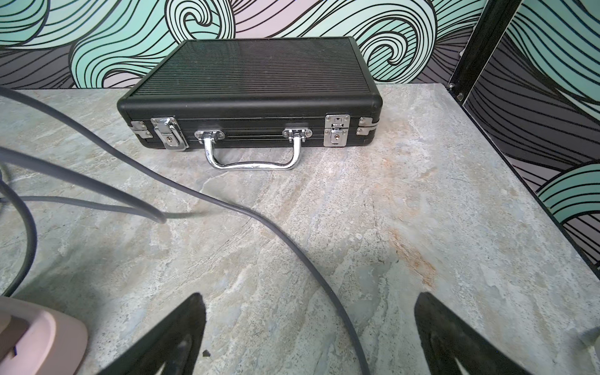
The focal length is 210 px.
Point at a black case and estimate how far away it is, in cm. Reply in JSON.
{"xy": [247, 87], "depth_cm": 25.4}
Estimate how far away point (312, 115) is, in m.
0.245
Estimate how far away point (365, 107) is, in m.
0.242
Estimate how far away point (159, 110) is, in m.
0.239
